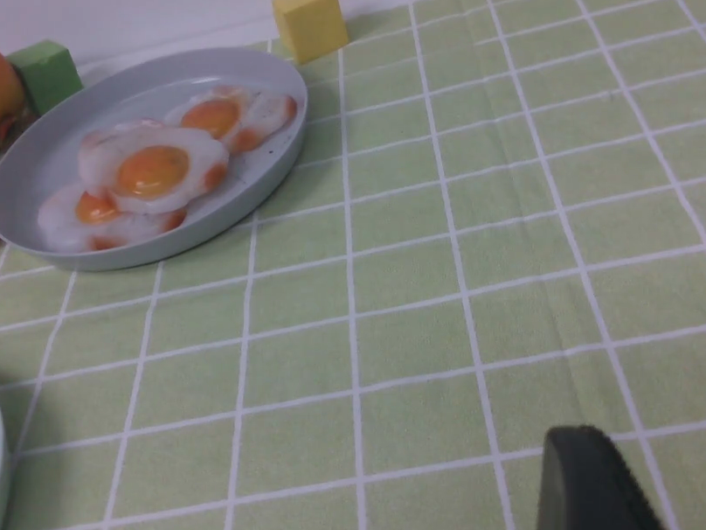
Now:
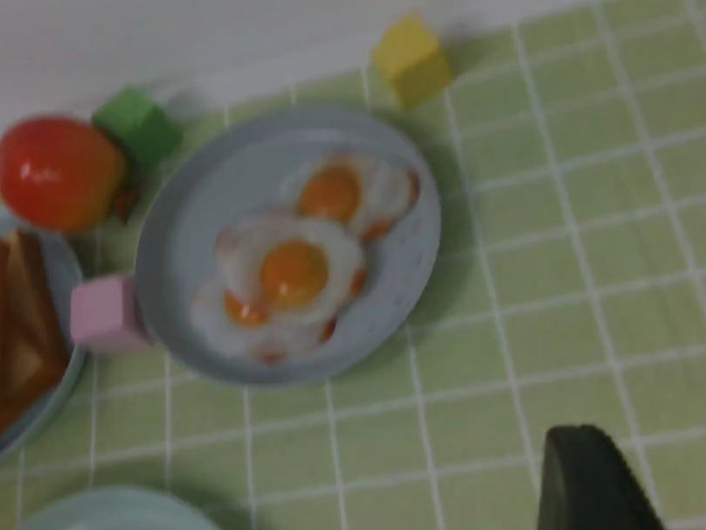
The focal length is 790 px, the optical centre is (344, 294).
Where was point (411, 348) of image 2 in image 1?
[254, 236]
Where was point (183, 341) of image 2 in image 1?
[23, 233]
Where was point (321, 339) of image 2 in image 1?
[165, 229]
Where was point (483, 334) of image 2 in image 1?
[328, 219]
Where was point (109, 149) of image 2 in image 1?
[8, 73]
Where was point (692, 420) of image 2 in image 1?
[526, 274]
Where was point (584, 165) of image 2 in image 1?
[454, 90]
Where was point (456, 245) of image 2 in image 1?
[319, 154]
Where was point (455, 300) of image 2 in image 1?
[307, 194]
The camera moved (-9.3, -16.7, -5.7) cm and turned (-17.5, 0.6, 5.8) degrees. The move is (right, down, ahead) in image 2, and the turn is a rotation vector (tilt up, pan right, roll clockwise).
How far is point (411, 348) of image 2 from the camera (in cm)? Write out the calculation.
Match in image 1: (254, 236)
Lens distortion: small
With the camera's turn undone = (254, 236) rotated by (17.5, -0.6, -5.8) degrees = (220, -9)
Parallax in y = -9 − 348 = -357 px
Pixels from centre = -9 − 294 = -303 px
Depth = (focal length × move down − pixels from centre × move ahead) / parallax = (790 × (-16.7) − (-303) × (-5.7)) / (-357) = (-13193 − 1727.1) / (-357) = -14920.1 / (-357) = 41.8 cm
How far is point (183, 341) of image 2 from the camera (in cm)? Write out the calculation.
Match in image 1: (23, 233)
Lens distortion: small
With the camera's turn undone = (23, 233) rotated by (17.5, -0.6, -5.8) degrees = (-27, 13)
Parallax in y = 13 − 341 = -328 px
Pixels from centre = 13 − 294 = -281 px
Depth = (focal length × move down − pixels from centre × move ahead) / parallax = (790 × (-16.7) − (-281) × (-5.7)) / (-328) = (-13193 − 1601.7) / (-328) = -14794.7 / (-328) = 45.1 cm
